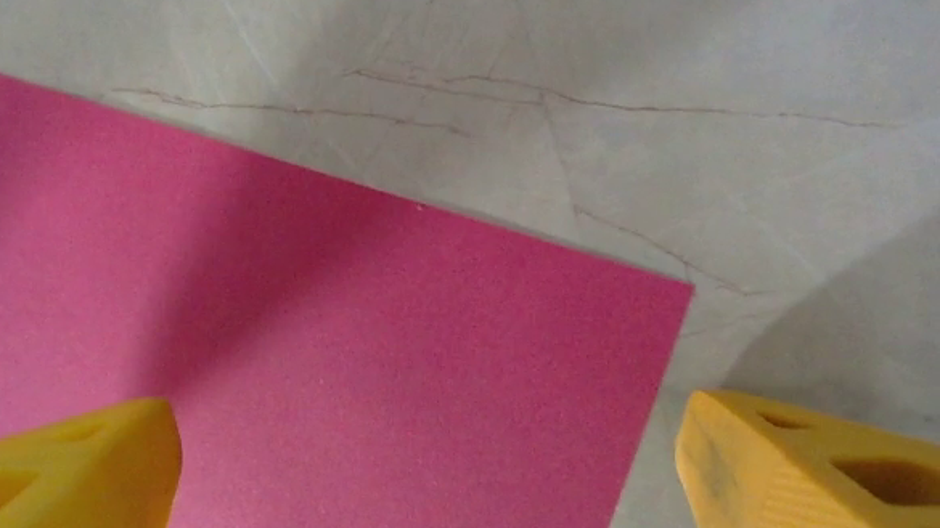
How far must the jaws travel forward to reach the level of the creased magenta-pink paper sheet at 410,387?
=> about 1.2 cm
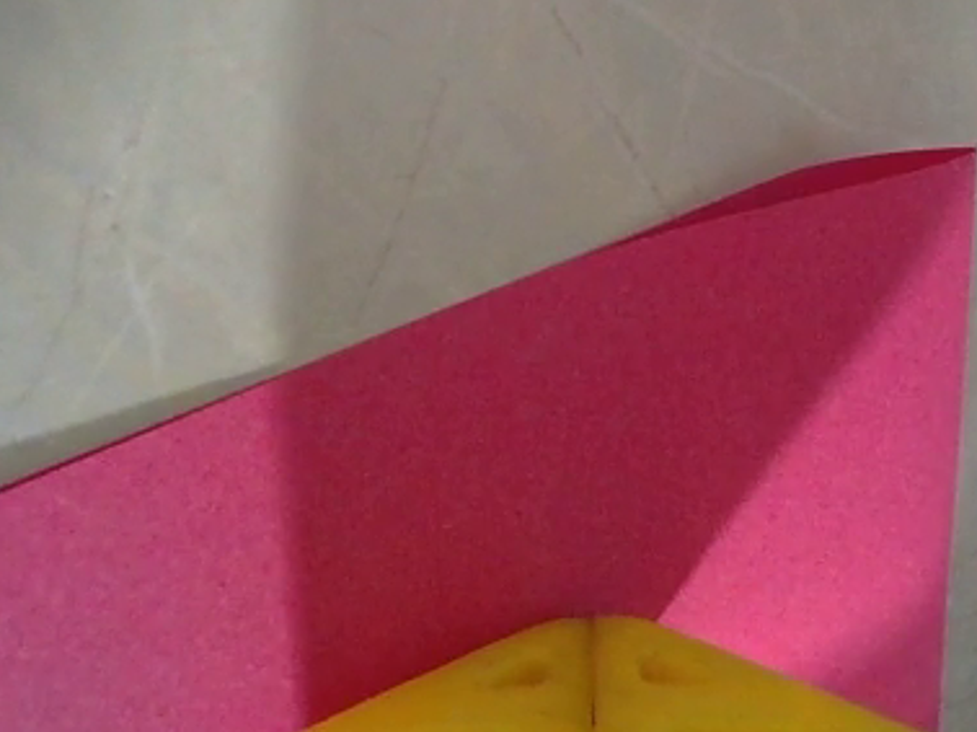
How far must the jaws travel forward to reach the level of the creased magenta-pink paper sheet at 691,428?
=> about 0.9 cm
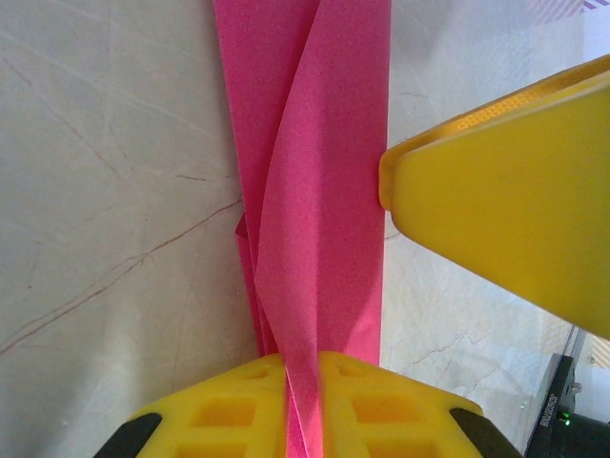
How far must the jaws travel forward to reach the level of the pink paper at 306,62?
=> about 3.6 cm
